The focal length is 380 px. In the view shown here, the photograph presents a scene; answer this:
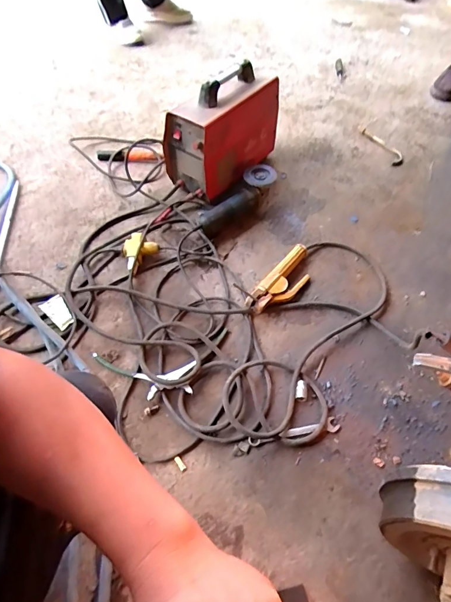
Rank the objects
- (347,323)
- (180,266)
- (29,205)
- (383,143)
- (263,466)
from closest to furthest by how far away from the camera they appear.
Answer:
1. (263,466)
2. (347,323)
3. (180,266)
4. (29,205)
5. (383,143)

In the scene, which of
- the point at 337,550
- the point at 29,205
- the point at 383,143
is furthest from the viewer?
the point at 383,143

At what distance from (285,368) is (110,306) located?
17.75 inches

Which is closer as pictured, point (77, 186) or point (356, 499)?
point (356, 499)

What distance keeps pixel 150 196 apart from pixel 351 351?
719 millimetres

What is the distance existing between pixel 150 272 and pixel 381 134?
950mm

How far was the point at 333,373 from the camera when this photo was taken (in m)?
0.84

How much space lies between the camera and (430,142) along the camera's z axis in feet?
4.33

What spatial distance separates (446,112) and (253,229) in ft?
3.08

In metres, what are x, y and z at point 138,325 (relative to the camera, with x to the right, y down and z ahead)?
(-0.206, 0.060, 0.914)

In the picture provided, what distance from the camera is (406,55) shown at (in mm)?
1648

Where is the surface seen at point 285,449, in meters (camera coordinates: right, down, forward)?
(0.120, 0.298, 0.750)

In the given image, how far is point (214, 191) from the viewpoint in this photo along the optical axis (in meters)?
1.17

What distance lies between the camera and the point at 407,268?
3.326 feet

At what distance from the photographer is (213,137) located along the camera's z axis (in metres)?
1.00

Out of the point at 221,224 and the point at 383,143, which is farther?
the point at 383,143

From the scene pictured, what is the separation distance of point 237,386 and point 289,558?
32.4 centimetres

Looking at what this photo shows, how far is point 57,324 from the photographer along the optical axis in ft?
2.96

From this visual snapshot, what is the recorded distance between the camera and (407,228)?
3.587 ft

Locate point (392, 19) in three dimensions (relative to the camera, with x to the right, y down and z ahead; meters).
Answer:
(0.782, -1.311, 1.793)

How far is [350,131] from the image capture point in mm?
1348

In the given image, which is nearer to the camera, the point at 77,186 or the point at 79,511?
the point at 79,511

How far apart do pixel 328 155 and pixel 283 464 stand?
997mm
